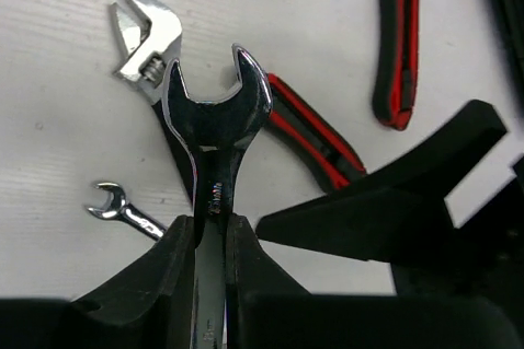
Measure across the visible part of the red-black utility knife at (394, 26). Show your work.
Actual size ≈ 3.0 cm
Edge pixels: (381, 26), (417, 28)
Size in pixels = √((417 − 381)² + (28 − 26)²) = 36 px
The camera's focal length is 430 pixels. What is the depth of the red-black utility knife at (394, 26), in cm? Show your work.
Depth = focal length × actual size ÷ size in pixels = 430 × 3.0 ÷ 36 = 35.8 cm
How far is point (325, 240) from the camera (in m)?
0.221
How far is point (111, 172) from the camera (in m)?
0.264
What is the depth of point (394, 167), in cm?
20.0
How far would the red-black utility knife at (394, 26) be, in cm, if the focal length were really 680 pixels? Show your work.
Depth = focal length × actual size ÷ size in pixels = 680 × 3.0 ÷ 36 = 56.7 cm
